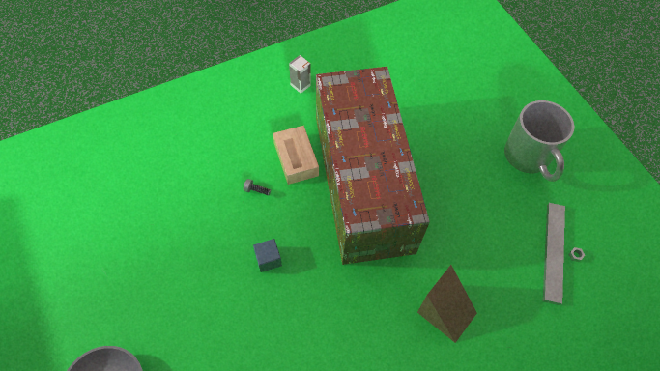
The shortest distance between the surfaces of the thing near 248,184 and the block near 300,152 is 0.027 m.
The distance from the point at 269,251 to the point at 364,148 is 0.181 m.
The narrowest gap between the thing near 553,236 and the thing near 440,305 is 0.088 m.
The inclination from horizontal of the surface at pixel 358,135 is 0 degrees.
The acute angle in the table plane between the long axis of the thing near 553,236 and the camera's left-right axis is 77 degrees.
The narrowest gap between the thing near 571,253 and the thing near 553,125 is 0.092 m.
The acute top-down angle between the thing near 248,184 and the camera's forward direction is 73 degrees.
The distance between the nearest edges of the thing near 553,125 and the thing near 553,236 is 0.030 m.
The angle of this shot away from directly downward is 28 degrees.
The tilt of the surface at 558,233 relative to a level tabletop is 0 degrees.
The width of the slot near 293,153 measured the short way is 0.014 m.
